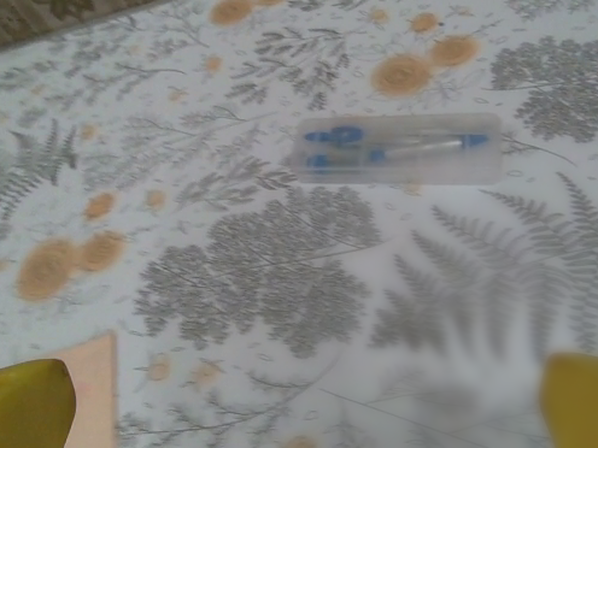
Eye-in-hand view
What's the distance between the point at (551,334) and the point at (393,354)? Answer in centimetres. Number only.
7.7
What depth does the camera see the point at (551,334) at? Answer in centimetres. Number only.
22.8
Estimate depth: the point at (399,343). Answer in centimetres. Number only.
24.4
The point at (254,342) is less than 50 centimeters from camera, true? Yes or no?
Yes.
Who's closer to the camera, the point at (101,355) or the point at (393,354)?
point at (393,354)
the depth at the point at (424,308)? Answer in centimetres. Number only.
24.9
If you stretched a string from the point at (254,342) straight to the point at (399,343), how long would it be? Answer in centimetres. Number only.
7.8
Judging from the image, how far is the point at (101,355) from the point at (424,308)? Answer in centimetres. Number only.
18.9
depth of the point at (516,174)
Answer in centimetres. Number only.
27.1
